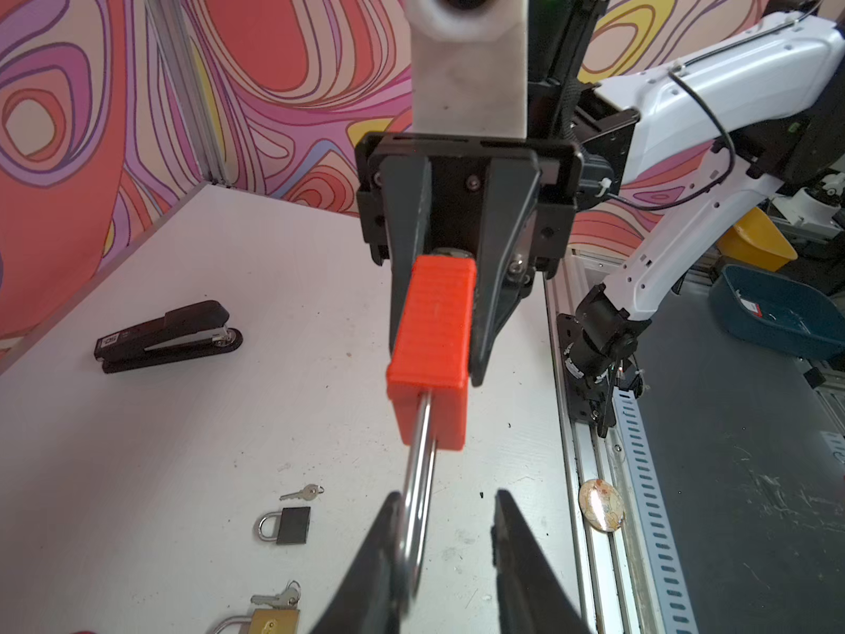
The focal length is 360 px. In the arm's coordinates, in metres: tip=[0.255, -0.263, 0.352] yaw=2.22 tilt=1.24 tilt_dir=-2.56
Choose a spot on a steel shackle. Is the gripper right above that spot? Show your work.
Steel shackle: pixel (420, 472)
Spot straight below the gripper: below the picture
Offset right in the picture ≈ -0.009 m
Offset up in the picture ≈ 0.004 m
Picture right, in the arm's axes = (cos(yaw), sin(yaw)) = (cos(2.22), sin(2.22)) = (-0.605, 0.797)
Picture up, in the arm's axes = (-sin(yaw), cos(yaw)) = (-0.797, -0.605)
Move = offset right × picture right + offset up × picture up = -0.009 × (-0.605, 0.797) + 0.004 × (-0.797, -0.605) = (0.002, -0.010) m
New position = tip + move = (0.255, -0.263) + (0.002, -0.010) = (0.257, -0.273) m
Length of the move = √(0.002² + (-0.010)²) = 0.010 m
Lined up (within 0.02 m)? 0.010 < 0.02, so yes
